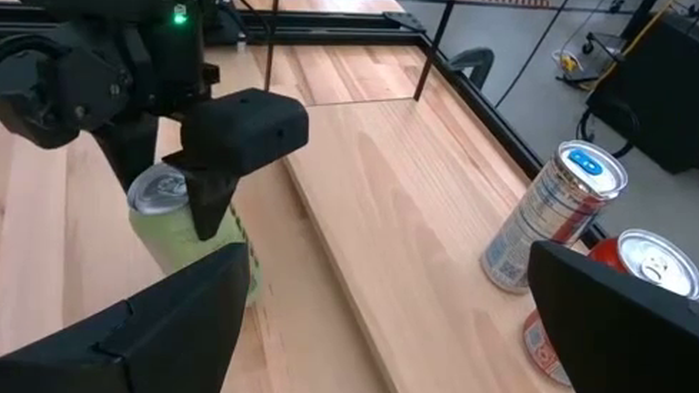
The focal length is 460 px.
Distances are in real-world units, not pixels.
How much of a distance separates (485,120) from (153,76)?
1.720 ft

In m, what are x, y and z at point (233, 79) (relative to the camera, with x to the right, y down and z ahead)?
(-0.153, -0.155, 0.609)

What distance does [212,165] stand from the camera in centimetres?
22.9

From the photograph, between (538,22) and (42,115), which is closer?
(42,115)

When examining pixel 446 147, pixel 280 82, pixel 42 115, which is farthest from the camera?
pixel 280 82

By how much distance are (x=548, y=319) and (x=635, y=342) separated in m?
0.026

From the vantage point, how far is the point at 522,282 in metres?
0.393

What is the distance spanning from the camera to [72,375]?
0.051 metres

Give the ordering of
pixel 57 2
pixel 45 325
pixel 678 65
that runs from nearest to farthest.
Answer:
pixel 57 2 → pixel 45 325 → pixel 678 65

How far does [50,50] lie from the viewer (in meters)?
0.202

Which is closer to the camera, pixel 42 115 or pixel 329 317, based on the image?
pixel 42 115

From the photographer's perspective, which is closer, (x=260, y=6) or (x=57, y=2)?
(x=57, y=2)

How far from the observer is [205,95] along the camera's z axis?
27.2 centimetres

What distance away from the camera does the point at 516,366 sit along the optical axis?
1.170 feet

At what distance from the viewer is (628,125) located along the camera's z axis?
7.409 ft

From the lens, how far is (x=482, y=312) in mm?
385

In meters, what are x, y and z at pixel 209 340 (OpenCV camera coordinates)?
(-0.025, 0.026, 0.085)

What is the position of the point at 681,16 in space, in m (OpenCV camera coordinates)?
(1.626, -0.882, 2.207)

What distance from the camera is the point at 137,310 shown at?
72mm

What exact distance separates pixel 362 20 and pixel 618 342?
774 millimetres

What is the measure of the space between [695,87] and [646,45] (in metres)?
0.292

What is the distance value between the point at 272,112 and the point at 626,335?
0.191 m

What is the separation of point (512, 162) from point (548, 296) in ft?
1.826
